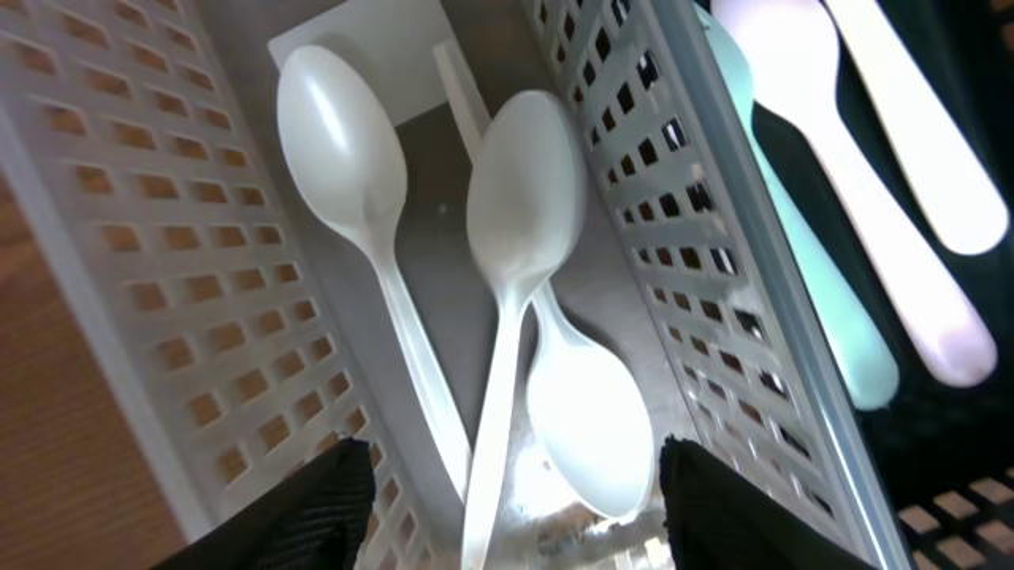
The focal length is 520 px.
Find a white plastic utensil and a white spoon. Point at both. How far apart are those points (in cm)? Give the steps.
White plastic utensil: at (956, 192), depth ≈ 16.8 cm
White spoon: at (780, 29), depth ≈ 16.0 cm
Offset in the image plane ≈ 8.0 cm
Depth offset = 16.8 − 16.0 = 0.8 cm
Distance = √(offset in the image plane² + depth offset²) = √(8.0² + 0.8²) = 8.0 cm
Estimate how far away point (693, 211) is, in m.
0.109
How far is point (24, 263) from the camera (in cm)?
18.4
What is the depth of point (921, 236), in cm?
17.0
